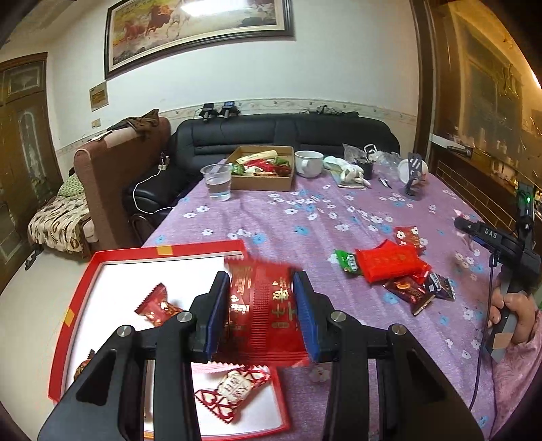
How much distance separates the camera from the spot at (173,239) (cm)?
35.6 cm.
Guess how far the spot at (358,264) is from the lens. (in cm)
28.0 cm.
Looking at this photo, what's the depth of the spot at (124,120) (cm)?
113.5 cm.
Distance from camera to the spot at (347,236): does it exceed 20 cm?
Yes.
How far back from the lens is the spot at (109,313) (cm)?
21.0 cm.
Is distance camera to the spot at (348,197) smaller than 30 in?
Yes.
